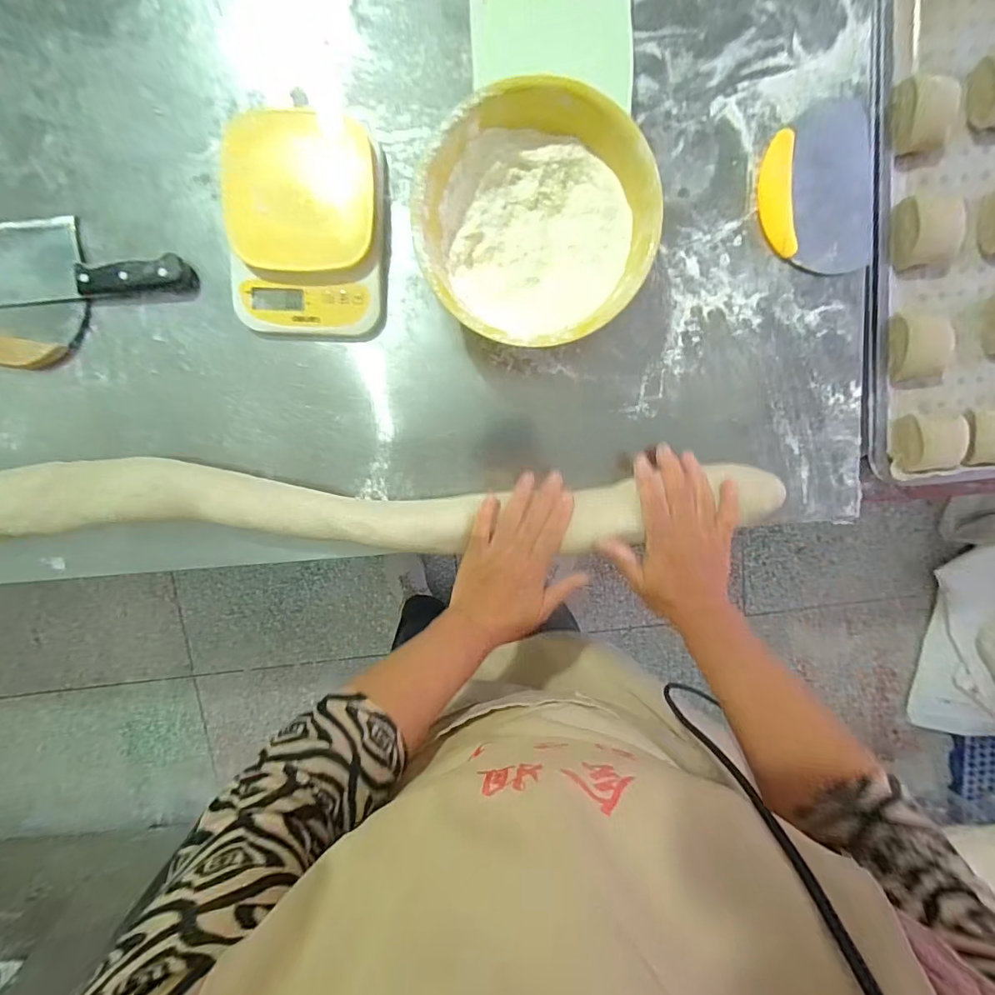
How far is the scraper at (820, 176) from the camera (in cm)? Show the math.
Endpoints: (820, 101), (820, 275)
Actual size ≈ 17.5 cm
Apparent size = 275 − 101 = 174 px
Focal length ≈ 490 px
Distance from the camera = focal length × actual size ÷ apparent size = 490 × 17.5 ÷ 174 = 49.3 cm
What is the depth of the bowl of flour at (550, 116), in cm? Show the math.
Endpoints: (537, 75), (537, 348)
Actual size ≈ 25.4 cm
Apparent size = 348 − 75 = 273 px
Distance from the camera = focal length × actual size ÷ apparent size = 490 × 25.4 ÷ 273 = 45.6 cm
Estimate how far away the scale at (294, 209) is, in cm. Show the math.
Endpoints: (305, 107), (305, 336)
Actual size ≈ 22.6 cm
Apparent size = 336 − 107 = 229 px
Distance from the camera = focal length × actual size ÷ apparent size = 490 × 22.6 ÷ 229 = 48.4 cm
